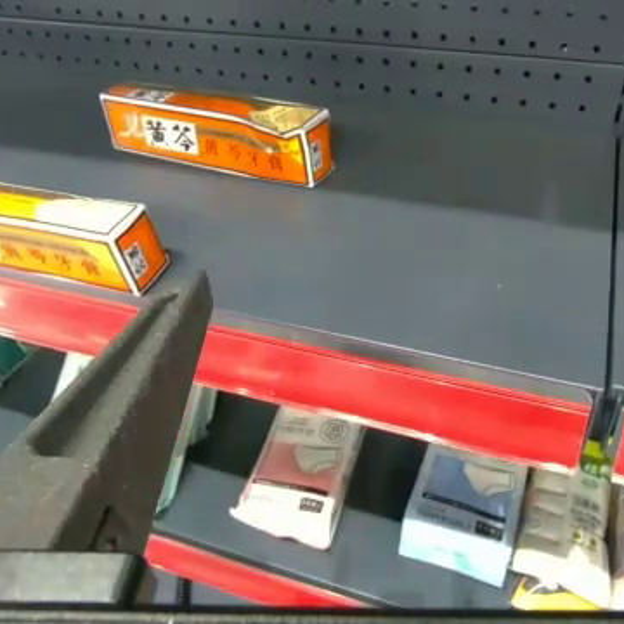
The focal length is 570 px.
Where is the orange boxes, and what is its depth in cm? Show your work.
Location: (14, 226)
Edge pixels: (9, 267), (25, 187)
Size in pixels = sqrt((25 - 9)^2 + (267 - 187)^2) = 82 px
Real size: about 5.0 cm
Distance from the camera = focal length * real size / size in pixels = 570 * 5.0 / 82 = 34.8 cm
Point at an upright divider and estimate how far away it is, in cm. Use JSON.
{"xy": [616, 226], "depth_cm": 37.4}
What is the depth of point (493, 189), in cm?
41.1
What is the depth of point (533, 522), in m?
0.599
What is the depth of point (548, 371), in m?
0.287
